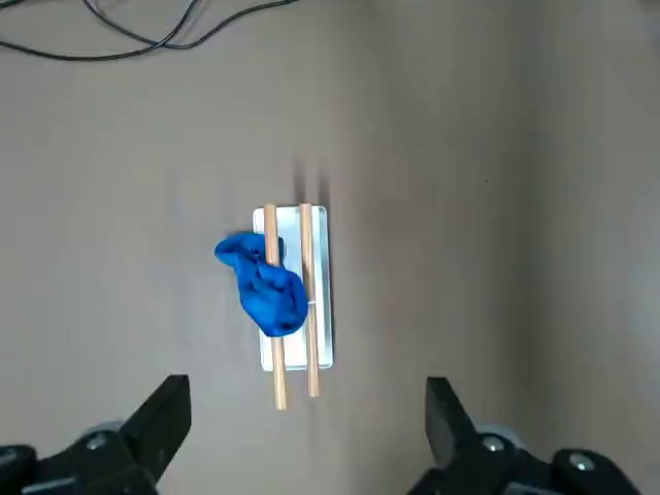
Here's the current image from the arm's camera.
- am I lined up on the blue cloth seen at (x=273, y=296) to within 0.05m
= No
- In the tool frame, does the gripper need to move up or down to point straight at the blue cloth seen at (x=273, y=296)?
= Down
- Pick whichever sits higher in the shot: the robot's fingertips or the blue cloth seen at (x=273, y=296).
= The blue cloth seen at (x=273, y=296)
